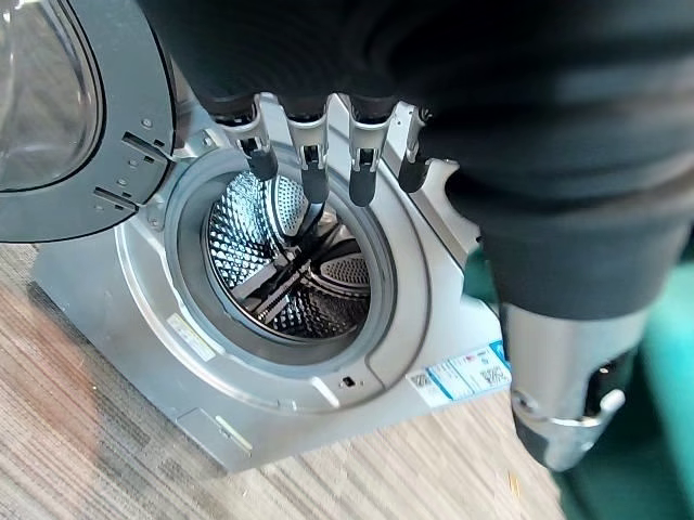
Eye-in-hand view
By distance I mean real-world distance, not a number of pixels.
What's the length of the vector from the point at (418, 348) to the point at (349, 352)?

3.6 inches

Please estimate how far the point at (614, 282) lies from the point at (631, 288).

0.2 inches

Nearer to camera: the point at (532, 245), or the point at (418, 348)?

the point at (532, 245)

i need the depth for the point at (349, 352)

17.8 inches

